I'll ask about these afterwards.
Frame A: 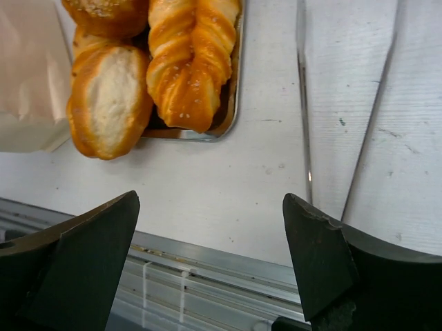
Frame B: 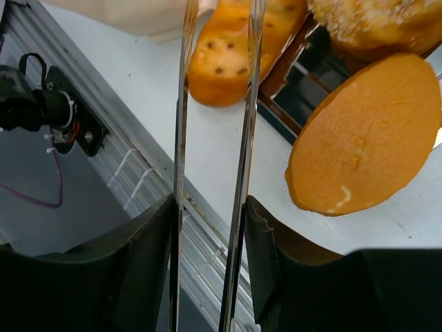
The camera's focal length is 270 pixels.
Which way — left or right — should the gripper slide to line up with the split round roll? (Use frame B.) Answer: Right
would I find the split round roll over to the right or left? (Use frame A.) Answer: Left
